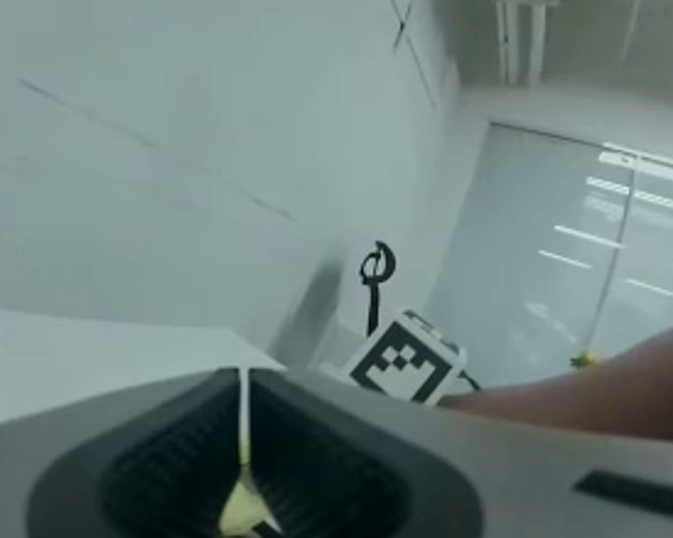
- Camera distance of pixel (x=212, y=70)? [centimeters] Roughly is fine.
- The depth is 75 centimeters.
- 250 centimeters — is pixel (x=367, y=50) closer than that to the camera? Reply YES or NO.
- YES
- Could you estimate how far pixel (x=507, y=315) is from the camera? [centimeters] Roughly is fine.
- Roughly 241 centimeters from the viewpoint.
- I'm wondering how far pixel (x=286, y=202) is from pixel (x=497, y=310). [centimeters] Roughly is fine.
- Best guess: 178 centimeters.
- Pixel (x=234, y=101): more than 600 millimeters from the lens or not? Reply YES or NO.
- YES
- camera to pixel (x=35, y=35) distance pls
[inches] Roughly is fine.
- About 16 inches.
